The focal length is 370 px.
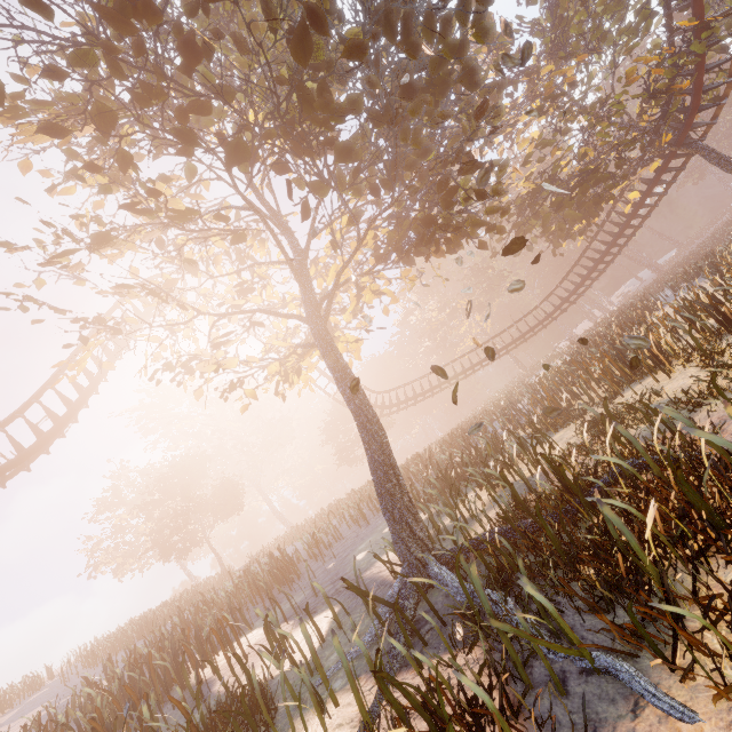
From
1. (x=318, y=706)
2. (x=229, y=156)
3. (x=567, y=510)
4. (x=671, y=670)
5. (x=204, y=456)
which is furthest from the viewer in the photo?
(x=204, y=456)

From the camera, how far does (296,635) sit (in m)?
7.75

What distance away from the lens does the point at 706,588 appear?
112 inches

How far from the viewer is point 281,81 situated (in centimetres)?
492

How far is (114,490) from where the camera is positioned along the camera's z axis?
41.1 metres

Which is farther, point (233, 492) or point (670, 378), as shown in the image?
point (233, 492)

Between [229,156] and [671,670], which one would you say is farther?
[229,156]

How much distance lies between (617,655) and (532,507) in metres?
3.91

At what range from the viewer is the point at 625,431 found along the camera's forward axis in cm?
457

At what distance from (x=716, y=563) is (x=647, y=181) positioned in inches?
1010

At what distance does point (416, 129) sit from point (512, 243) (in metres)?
3.32

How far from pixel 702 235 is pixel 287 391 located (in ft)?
273

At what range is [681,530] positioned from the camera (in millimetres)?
3250

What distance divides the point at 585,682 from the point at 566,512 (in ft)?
8.96

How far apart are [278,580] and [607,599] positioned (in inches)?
518

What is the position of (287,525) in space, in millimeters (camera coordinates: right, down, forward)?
(-9492, 19331, 44344)

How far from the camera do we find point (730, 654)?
2264 millimetres

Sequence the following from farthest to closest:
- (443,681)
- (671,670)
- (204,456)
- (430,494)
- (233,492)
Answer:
(204,456), (233,492), (430,494), (443,681), (671,670)

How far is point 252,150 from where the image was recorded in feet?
20.9

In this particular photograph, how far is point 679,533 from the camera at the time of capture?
344 cm

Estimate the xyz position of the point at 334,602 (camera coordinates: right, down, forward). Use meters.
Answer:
(-0.72, 5.40, 8.38)

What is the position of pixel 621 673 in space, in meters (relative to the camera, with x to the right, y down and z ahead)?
(1.75, 2.10, 2.50)
